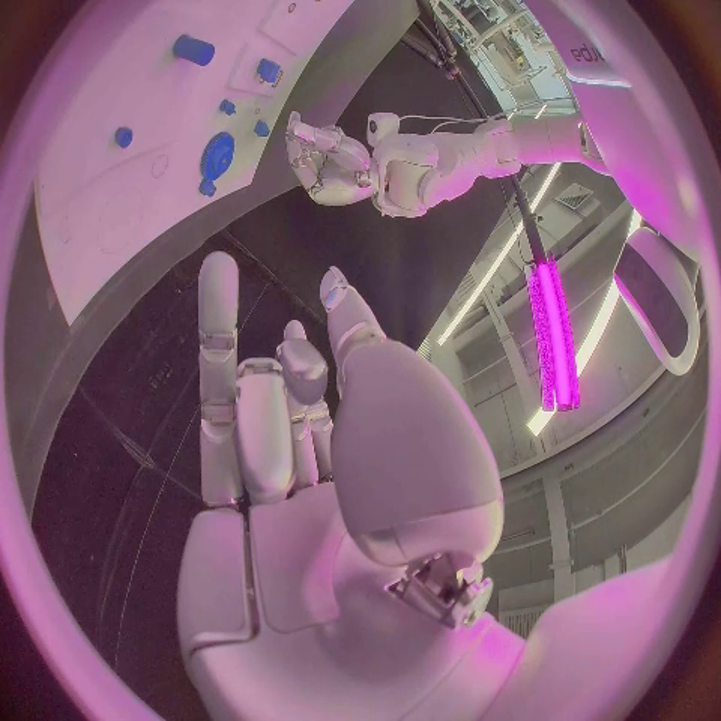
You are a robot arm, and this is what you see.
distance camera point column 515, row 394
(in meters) 2.262 meters
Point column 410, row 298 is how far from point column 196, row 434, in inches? 50.6 inches
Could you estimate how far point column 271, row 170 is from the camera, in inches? 15.5 inches
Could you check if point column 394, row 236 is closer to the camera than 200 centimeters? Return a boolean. true
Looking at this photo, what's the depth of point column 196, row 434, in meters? 0.584 meters
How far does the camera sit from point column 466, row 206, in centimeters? 103.0 centimeters
